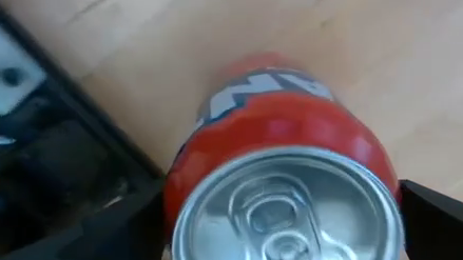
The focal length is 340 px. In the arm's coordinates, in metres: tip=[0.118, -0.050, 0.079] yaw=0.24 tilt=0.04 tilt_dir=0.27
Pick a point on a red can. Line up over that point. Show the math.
Red can: at (284, 216)
Where the gripper would land: (280, 193)
Error right in the picture ≈ -0.002 m
Error up in the picture ≈ 0.006 m, after correcting for the viewing angle (in raw pixels, the point is below the landing spot)
Picture right, in the arm's axes = (cos(yaw), sin(yaw)) = (cos(0.24), sin(0.24)) = (0.971, 0.238)
Picture up, in the arm's axes = (-sin(yaw), cos(yaw)) = (-0.238, 0.971)
Move = error right * picture right + error up * picture up = -0.002 * (0.971, 0.238) + 0.006 * (-0.238, 0.971) = (-0.003, 0.005) m
Goal = tip + move = (0.118, -0.050) + (-0.003, 0.005) = (0.115, -0.045) m
Distance to move = sqrt((-0.003)^2 + 0.005^2) = 0.006 m
Lined up before the move (within 0.02 m)? 0.006 < 0.02, so yes
